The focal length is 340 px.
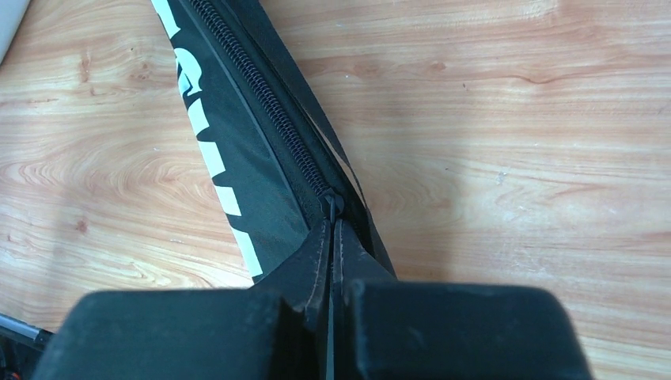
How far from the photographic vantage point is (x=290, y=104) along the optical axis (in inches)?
5.96

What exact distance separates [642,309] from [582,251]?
0.038 metres

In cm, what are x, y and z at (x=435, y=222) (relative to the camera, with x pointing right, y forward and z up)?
(6.6, 21.7, -2.2)

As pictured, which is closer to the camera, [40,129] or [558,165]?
[558,165]

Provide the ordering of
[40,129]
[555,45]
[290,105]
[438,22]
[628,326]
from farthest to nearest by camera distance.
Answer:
[40,129], [438,22], [555,45], [628,326], [290,105]

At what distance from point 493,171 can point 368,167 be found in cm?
7.9

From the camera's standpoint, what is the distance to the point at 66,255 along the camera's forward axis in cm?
35.5

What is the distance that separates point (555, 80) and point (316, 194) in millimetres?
160

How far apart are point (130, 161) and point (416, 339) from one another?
1.186ft

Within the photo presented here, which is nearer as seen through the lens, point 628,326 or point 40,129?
point 628,326

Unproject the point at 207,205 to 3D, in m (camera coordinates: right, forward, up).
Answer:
(-0.106, 0.288, -0.015)

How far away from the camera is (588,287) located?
0.184 metres

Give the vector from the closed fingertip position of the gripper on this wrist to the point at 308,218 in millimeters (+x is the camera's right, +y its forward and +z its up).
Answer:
(-5, 12, 3)

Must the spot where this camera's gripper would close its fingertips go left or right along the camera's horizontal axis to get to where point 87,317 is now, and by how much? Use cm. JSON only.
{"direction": "left", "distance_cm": 1.8}

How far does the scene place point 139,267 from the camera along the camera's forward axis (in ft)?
1.027

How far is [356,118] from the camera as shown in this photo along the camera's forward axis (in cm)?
24.2

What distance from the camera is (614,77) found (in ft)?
0.611

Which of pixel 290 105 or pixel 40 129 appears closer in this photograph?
pixel 290 105

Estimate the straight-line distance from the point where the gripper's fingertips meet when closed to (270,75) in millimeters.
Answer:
73

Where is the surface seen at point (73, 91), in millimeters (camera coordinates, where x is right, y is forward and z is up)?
(-282, 367, 106)

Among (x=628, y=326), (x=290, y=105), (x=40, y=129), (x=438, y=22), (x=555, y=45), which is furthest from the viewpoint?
(x=40, y=129)

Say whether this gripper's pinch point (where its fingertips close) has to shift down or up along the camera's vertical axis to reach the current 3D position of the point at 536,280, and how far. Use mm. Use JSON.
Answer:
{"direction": "down", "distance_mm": 35}

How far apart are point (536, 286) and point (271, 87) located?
18.2 cm

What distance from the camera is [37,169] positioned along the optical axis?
384 millimetres

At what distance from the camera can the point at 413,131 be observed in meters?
0.226

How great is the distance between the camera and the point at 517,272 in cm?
19.8

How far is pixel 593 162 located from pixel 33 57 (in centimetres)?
56.2
